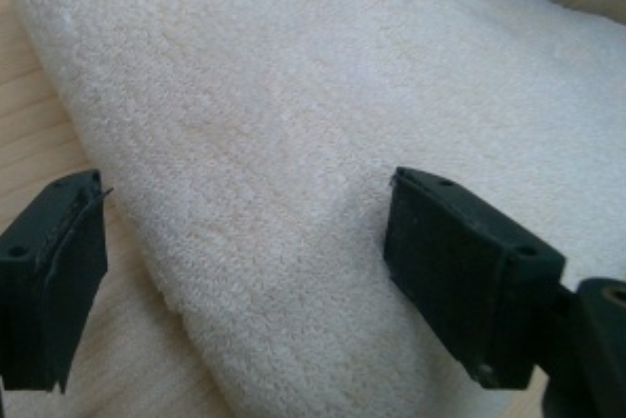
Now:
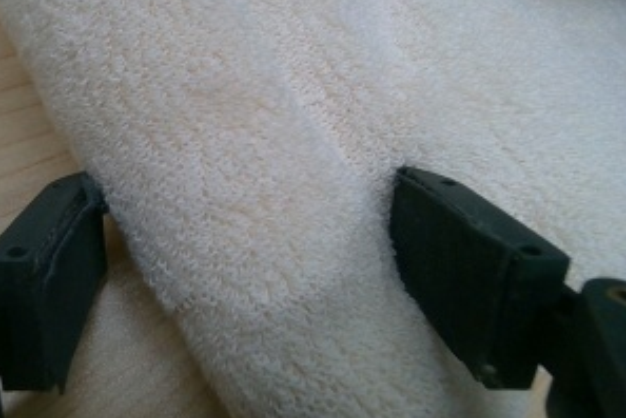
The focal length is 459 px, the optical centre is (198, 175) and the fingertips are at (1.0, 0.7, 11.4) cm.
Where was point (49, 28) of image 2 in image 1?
[80, 77]
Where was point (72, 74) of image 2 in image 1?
[98, 115]
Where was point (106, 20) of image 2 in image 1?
[122, 69]
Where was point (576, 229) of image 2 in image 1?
[553, 233]
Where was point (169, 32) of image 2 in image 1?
[170, 76]
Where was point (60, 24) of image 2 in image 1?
[87, 74]
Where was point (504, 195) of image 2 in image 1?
[494, 196]
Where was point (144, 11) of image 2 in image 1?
[151, 59]
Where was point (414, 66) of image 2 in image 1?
[392, 92]
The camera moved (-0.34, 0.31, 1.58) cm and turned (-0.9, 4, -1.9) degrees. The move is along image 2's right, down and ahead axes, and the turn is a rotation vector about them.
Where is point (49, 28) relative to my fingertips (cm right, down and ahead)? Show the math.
Same point in image 1: (80, 77)
Lens distortion: small
Without the rotation = (80, 77) rotated by (0.9, -4, 1.9) degrees = (48, 63)
Shift in y = 63 − 28 = 35 px
Pixels from centre = 63 − 175 = -112 px
Depth = (focal length × move down − pixels from centre × move ahead) ÷ shift = (459 × 0.31 − (-112) × 1.58) ÷ 35 = (142.29 − (-176.96)) ÷ 35 = 319.25 ÷ 35 = 9.1 cm
Right of the camera = (x − centre x) × depth ÷ focal length = (49 − 198) × 9.1 ÷ 459 = -3.0 cm
Down from the camera = (y − centre y) × depth ÷ focal length = (28 − 175) × 9.1 ÷ 459 = -2.9 cm
From the fingertips = (right, down, depth) − fingertips = (-3.0, -2.9, 9.1) − (1.0, 0.7, 11.4) = (-4.0, -3.6, -2.3) cm
Between the fingers? no
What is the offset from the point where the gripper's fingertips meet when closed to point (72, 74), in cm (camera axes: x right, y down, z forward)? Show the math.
Same point in image 1: (98, 115)
Lens distortion: small
Without the rotation = (98, 115) rotated by (0.9, -4, 1.9) degrees = (66, 103)
Shift in y = 103 − 74 = 29 px
Pixels from centre = 103 − 175 = -72 px
Depth = (focal length × move down − pixels from centre × move ahead) ÷ shift = (459 × 0.31 − (-72) × 1.58) ÷ 29 = (142.29 − (-113.76)) ÷ 29 = 256.05 ÷ 29 = 8.8 cm
Right of the camera = (x − centre x) × depth ÷ focal length = (72 − 198) × 8.8 ÷ 459 = -2.4 cm
Down from the camera = (y − centre y) × depth ÷ focal length = (74 − 175) × 8.8 ÷ 459 = -1.9 cm
From the fingertips = (right, down, depth) − fingertips = (-2.4, -1.9, 8.8) − (1.0, 0.7, 11.4) = (-3.4, -2.6, -2.6) cm
Between the fingers? no
